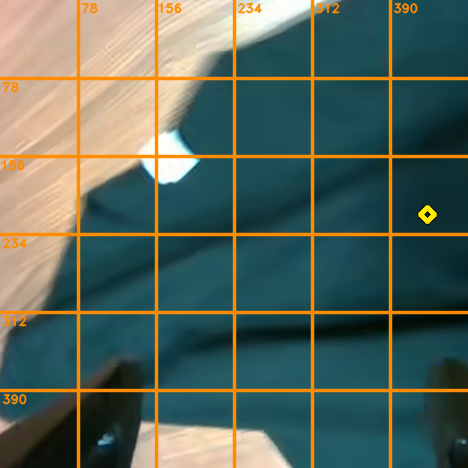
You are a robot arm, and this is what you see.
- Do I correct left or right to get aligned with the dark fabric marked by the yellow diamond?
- Right
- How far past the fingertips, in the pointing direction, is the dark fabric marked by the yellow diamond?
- About 21.8 cm
